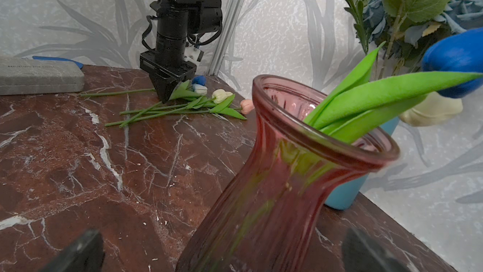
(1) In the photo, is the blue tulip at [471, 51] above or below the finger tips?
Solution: above
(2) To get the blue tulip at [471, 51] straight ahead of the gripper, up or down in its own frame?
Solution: up
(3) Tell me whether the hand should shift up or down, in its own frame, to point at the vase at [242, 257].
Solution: down
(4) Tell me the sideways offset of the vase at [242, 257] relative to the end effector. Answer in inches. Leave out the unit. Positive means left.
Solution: -0.7
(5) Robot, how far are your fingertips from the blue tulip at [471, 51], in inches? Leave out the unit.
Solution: 6.8
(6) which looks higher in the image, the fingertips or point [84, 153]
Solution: point [84, 153]
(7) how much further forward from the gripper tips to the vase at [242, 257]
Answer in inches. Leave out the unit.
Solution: 1.9
